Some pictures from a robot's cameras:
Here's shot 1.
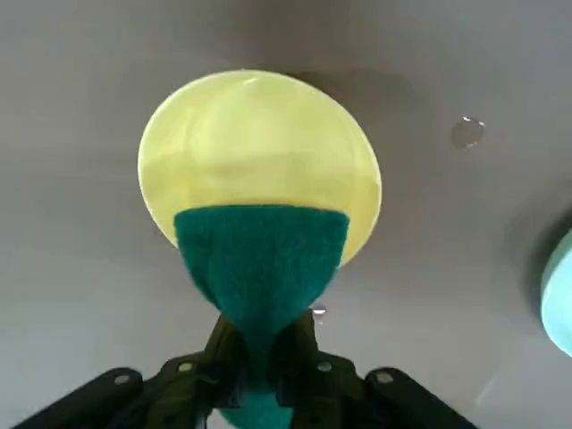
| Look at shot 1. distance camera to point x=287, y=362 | 11.0 cm |
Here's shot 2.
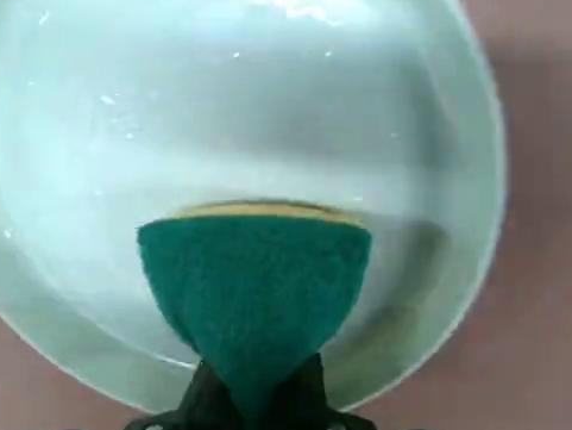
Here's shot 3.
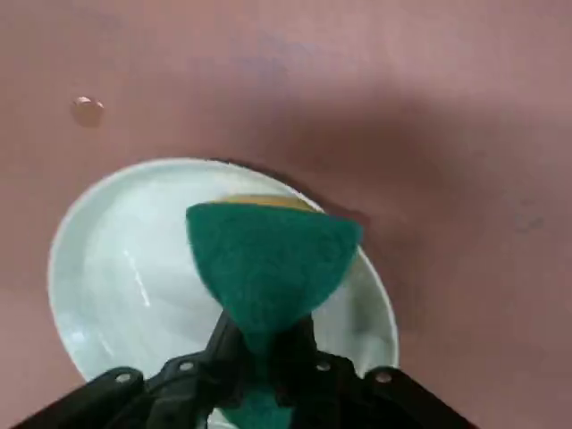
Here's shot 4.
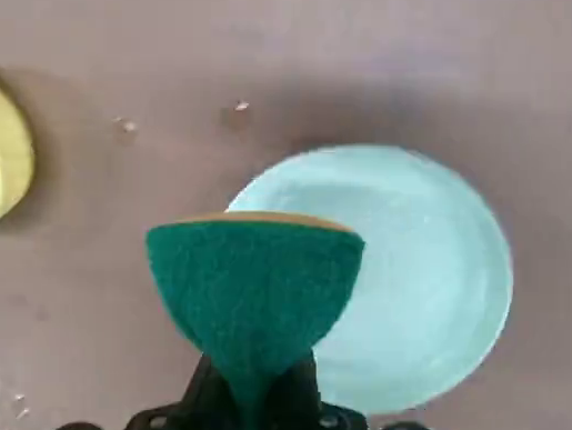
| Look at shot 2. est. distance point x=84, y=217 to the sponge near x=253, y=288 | 8.0 cm |
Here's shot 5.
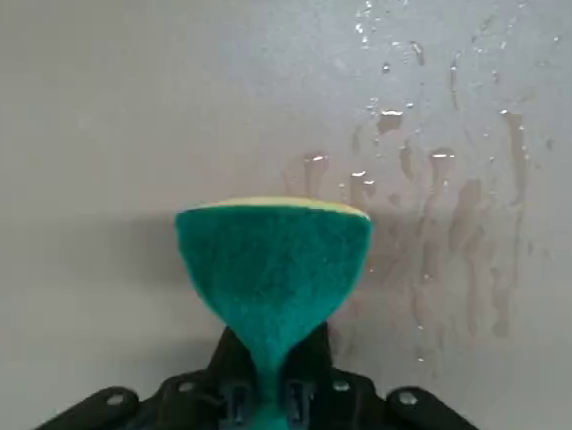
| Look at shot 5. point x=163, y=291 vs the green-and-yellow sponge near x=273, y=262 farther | Point x=163, y=291 |
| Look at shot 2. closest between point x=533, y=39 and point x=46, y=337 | Point x=533, y=39 |
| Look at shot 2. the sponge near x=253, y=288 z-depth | 12.9 cm |
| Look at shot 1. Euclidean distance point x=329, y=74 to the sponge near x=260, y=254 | 10.6 cm |
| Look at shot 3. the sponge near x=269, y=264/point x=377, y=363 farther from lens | Point x=377, y=363 |
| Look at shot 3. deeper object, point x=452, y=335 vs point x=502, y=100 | Point x=452, y=335 |
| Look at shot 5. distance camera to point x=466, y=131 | 14.4 cm |
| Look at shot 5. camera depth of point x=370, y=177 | 15.2 cm |
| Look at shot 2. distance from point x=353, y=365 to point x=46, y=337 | 11.8 cm |
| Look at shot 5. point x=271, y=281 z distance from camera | 12.1 cm |
